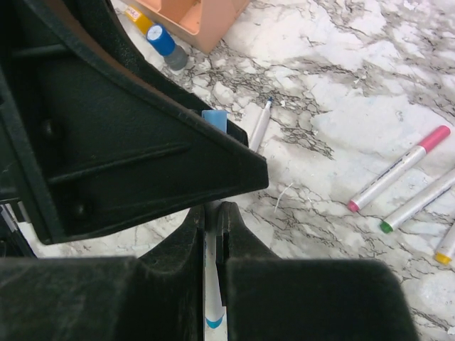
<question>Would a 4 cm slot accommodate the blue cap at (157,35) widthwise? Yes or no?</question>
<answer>Yes</answer>
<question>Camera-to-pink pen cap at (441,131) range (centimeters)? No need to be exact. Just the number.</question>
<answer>27</answer>
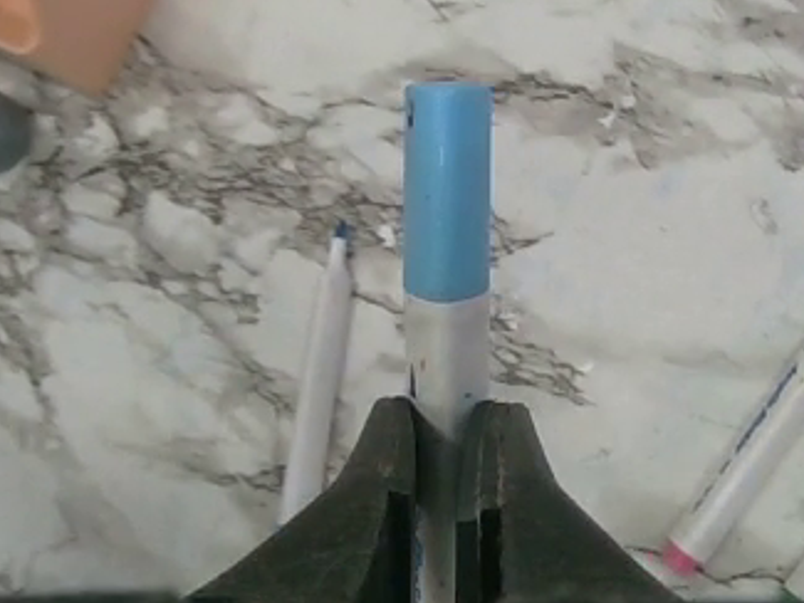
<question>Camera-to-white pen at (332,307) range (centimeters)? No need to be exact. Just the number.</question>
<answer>34</answer>
